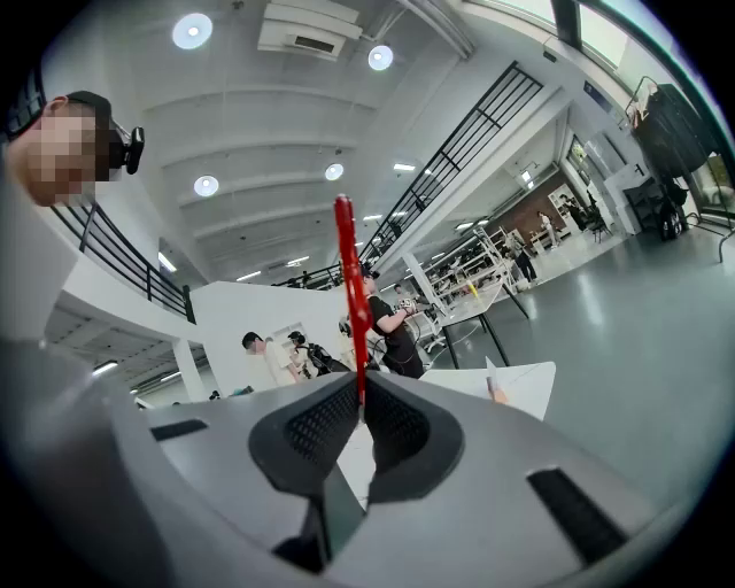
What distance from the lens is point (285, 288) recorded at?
13.598 ft

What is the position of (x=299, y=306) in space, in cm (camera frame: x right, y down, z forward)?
(-166.1, 40.0, 411.1)

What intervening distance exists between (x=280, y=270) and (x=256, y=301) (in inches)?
173.23

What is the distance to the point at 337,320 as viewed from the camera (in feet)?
14.371

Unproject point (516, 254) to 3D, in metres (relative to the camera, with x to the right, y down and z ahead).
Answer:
(3.906, -0.927, 3.655)

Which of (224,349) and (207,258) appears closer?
(224,349)

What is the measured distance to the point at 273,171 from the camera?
4.090 meters

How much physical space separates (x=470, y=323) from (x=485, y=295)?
185.6 cm

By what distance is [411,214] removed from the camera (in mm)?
4835

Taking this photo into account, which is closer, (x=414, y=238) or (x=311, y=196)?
(x=414, y=238)

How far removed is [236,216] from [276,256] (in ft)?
8.857

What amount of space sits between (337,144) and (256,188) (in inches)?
107.07

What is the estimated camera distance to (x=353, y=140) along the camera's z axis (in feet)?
13.823

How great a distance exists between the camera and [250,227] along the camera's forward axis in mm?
5273

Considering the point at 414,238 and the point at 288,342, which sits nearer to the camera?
the point at 288,342

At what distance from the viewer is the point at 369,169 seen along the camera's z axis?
5.334m

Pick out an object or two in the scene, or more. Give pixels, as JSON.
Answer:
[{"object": "stick", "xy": [348, 286]}]

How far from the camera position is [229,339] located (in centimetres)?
318.5
